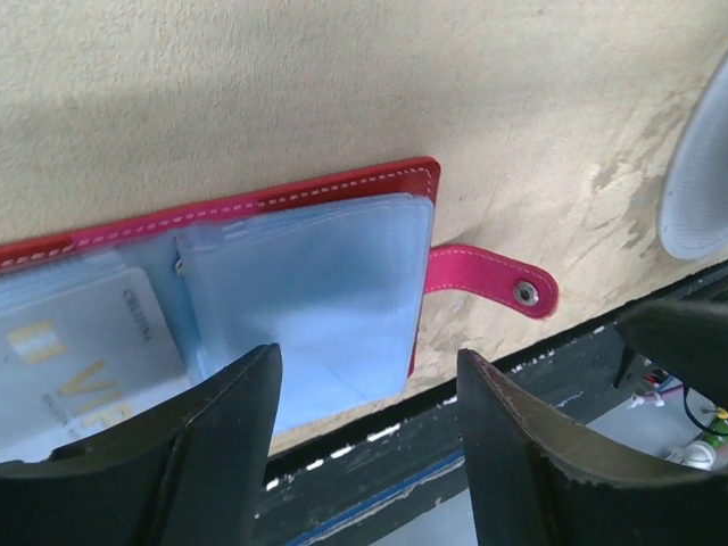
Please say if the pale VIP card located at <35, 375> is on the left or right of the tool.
Left
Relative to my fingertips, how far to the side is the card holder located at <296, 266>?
Left 0.020 metres
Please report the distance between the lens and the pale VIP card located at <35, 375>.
0.118 metres
